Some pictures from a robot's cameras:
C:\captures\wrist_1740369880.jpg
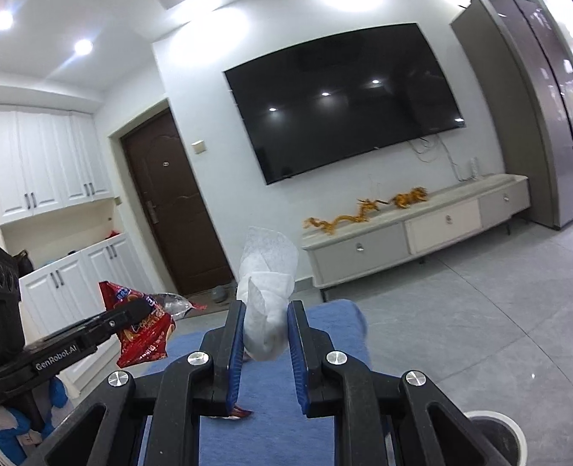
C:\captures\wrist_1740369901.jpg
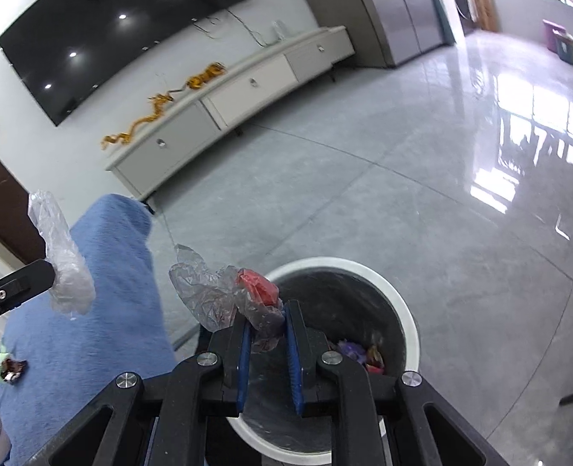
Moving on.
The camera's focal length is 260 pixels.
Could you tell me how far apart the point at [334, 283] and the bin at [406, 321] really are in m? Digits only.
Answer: 0.12
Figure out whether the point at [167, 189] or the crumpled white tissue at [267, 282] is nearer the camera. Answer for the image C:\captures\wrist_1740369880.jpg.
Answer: crumpled white tissue at [267, 282]
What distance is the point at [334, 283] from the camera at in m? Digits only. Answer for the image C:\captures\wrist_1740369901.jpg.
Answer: 0.34
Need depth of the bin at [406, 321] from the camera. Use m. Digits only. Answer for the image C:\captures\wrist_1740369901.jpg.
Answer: 0.24
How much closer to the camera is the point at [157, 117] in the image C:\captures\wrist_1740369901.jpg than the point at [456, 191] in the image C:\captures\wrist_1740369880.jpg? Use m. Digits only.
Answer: 0.25
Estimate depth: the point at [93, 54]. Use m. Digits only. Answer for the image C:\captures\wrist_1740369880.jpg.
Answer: 1.43
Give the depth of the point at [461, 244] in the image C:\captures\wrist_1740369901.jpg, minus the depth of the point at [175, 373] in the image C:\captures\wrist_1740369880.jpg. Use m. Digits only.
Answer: 0.52
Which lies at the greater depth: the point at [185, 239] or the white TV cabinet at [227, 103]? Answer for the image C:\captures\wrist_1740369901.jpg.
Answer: white TV cabinet at [227, 103]
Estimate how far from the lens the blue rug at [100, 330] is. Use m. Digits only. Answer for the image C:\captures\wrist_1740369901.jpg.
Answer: 0.21
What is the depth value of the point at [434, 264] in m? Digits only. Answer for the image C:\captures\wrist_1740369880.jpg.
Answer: 1.55
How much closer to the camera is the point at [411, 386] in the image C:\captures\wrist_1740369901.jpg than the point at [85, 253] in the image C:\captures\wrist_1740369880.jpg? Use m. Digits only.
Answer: 1.67
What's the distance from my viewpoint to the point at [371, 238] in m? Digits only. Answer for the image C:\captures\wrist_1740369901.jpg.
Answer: 0.72
